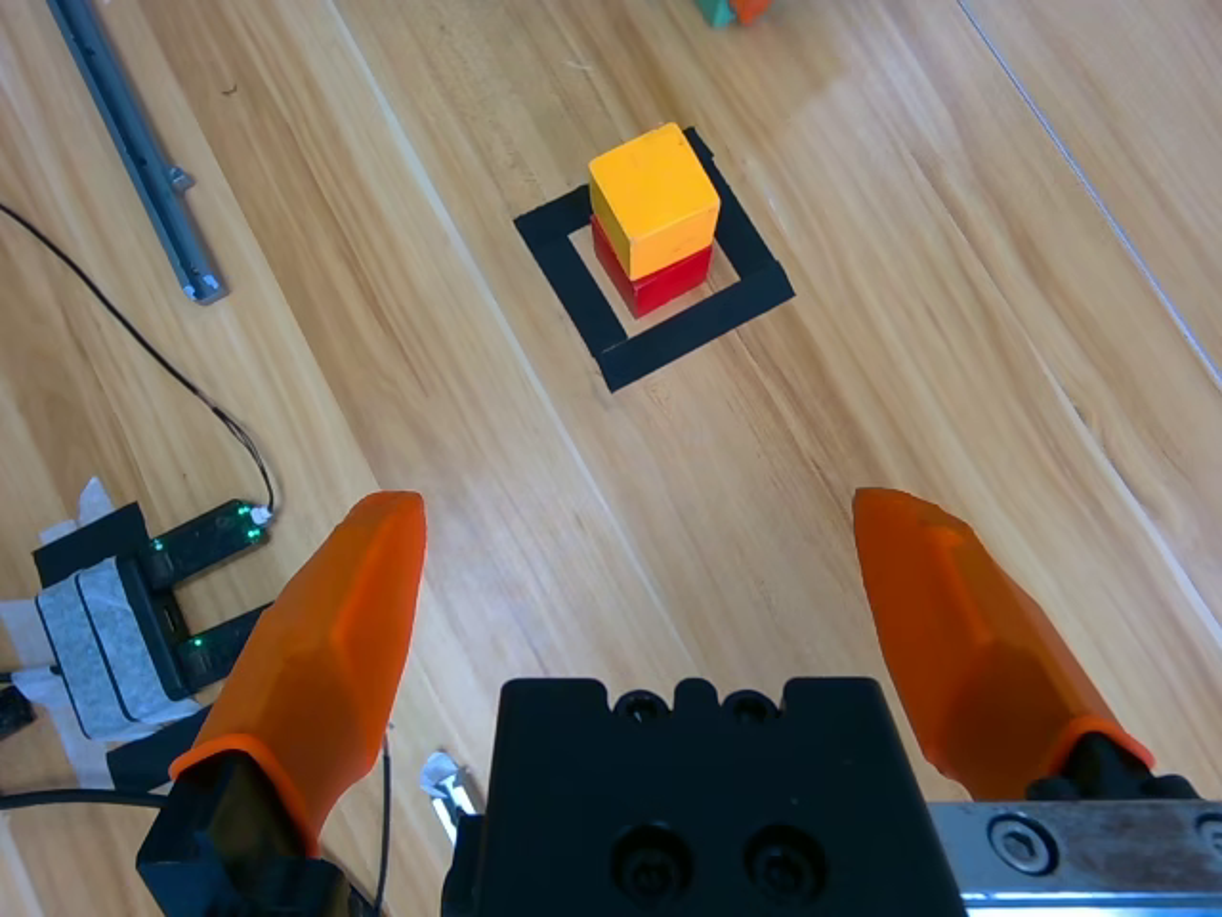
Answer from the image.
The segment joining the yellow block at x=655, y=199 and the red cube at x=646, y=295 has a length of 0.06 m.
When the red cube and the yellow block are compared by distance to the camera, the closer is the yellow block.
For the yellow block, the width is 0.05 m.
